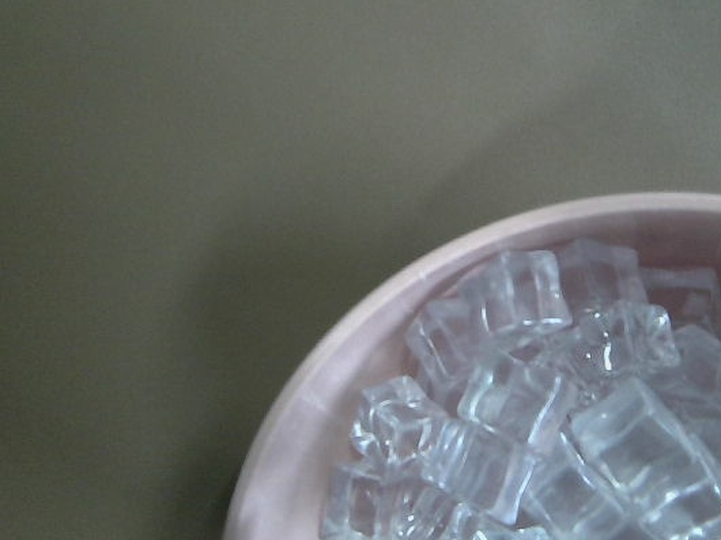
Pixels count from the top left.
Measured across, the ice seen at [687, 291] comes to 2.0 centimeters.
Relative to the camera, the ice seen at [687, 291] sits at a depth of 18.6 centimeters.
